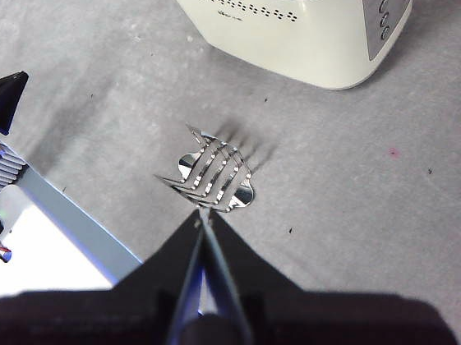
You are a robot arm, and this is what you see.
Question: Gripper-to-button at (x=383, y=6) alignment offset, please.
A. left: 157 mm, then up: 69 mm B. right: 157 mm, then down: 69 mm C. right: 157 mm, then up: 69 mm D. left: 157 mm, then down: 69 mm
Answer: C

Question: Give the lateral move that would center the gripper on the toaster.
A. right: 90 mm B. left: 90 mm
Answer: A

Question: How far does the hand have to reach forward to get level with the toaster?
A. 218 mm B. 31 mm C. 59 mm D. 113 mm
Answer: A

